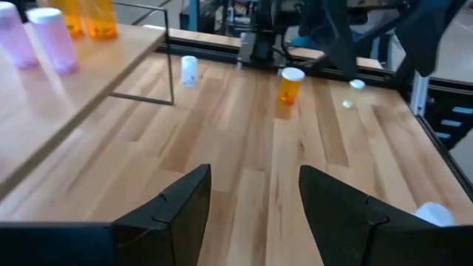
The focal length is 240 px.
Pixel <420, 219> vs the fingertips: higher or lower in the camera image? Lower
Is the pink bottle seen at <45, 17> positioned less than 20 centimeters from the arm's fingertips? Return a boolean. False
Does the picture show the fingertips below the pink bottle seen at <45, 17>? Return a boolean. True
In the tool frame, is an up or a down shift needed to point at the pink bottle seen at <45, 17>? Up
